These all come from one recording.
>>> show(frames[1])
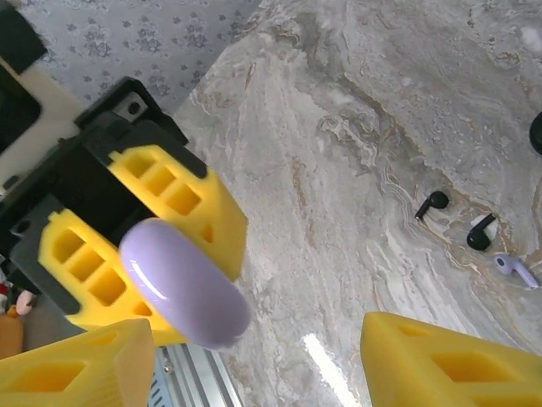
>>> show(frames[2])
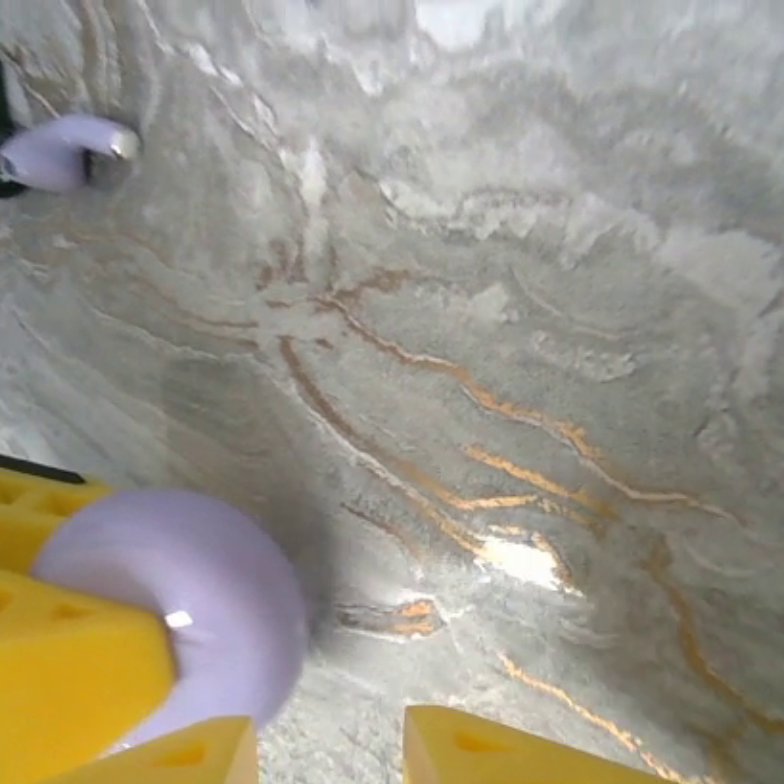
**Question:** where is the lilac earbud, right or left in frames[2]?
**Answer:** Left.

